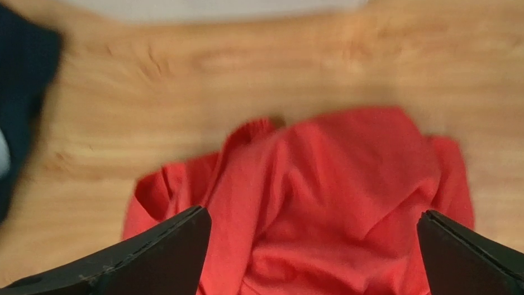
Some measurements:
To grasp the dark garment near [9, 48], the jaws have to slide left.
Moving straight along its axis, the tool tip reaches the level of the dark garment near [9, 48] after 19.6 cm.
